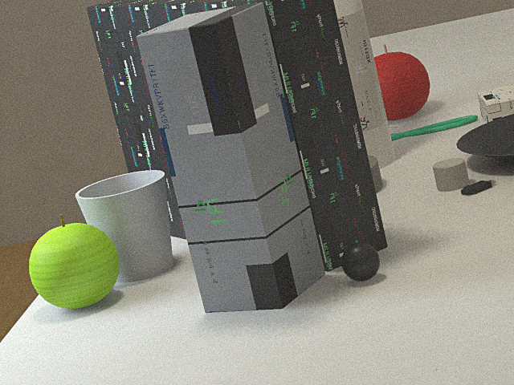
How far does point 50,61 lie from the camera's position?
447.8cm

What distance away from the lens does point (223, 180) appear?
3.796 feet

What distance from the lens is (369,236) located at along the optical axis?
4.101 feet

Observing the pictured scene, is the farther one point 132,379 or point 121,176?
point 121,176

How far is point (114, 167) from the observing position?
454.2 centimetres

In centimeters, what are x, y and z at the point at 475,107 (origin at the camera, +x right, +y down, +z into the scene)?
(23.1, -9.1, 169.8)

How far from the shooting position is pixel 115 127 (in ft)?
14.81

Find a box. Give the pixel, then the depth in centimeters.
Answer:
[232,158], 114.8 centimeters

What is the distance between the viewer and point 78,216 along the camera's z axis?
180.44 inches

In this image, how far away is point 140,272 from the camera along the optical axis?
1332mm

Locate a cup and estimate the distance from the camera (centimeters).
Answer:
(132, 221), 131.6 centimeters

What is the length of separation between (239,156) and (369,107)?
1.280ft

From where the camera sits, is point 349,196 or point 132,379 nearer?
point 132,379

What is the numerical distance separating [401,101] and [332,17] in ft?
1.58

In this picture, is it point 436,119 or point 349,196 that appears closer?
point 349,196

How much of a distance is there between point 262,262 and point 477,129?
408 millimetres

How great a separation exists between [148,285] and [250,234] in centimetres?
18.1

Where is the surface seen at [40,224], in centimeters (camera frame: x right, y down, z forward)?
(-62.0, 9.3, 459.5)

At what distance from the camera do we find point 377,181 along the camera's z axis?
4.728 feet
